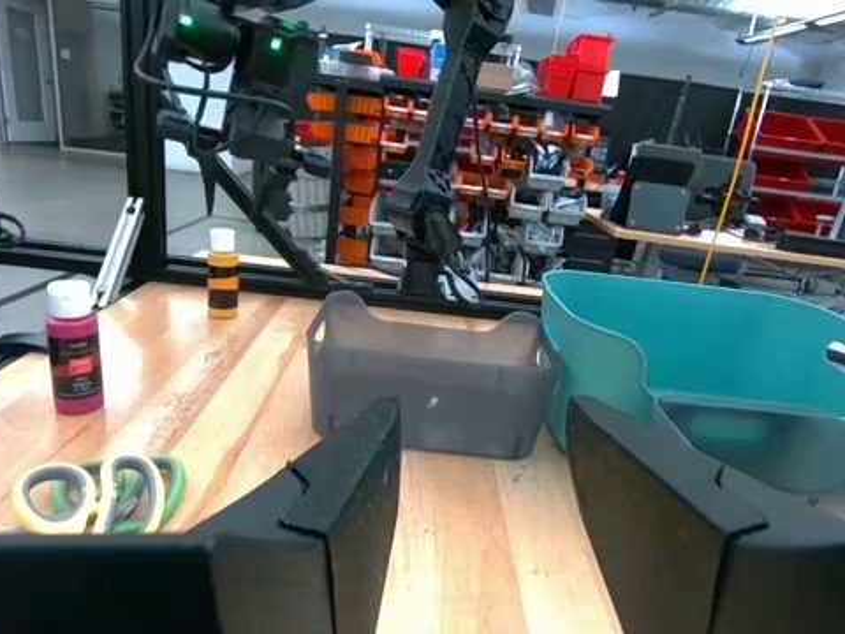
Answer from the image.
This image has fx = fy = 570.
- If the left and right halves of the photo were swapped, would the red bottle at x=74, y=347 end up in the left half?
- no
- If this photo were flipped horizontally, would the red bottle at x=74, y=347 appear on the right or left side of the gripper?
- right
